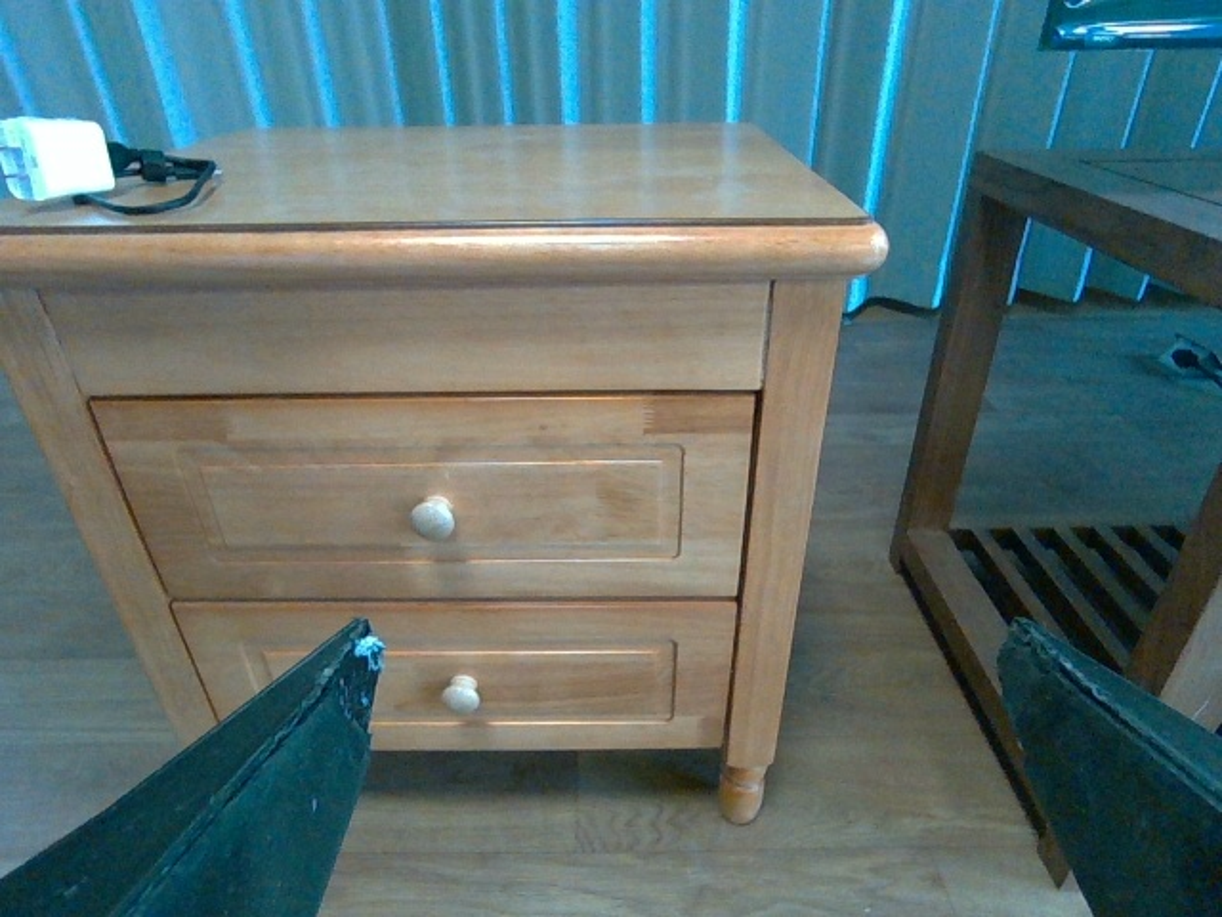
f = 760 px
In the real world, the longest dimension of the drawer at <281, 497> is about 36.7 centimetres.
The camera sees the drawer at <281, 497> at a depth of 45.0 centimetres.
